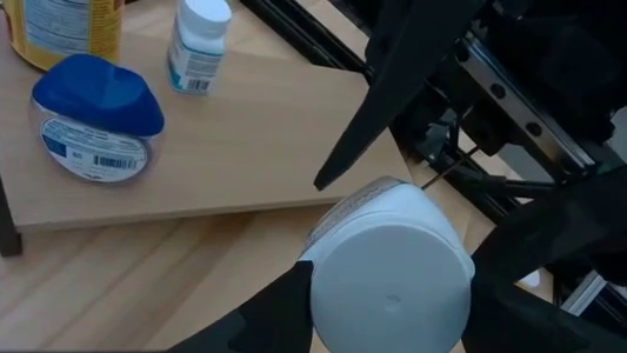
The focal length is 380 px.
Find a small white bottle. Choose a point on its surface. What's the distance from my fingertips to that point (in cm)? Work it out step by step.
Where the fingertips would meet: pixel (386, 281), depth ≈ 11.0 cm
Small white bottle: pixel (205, 57), depth ≈ 33.1 cm
Ahead = object depth - fingertip depth = 33.1 - 11.0 = 22.1 cm
Right of the fingertips ≈ -13.7 cm
Down from the fingertips ≈ -15.7 cm
Distance = sqrt(ahead^2 + right^2 + down^2) = sqrt(22.1^2 + (-13.7)^2 + (-15.7)^2) = 30.4 cm
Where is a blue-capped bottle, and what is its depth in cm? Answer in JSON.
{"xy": [95, 115], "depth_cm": 22.4}
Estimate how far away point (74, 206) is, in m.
0.266
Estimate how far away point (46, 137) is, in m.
0.240
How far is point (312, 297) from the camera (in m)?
0.091
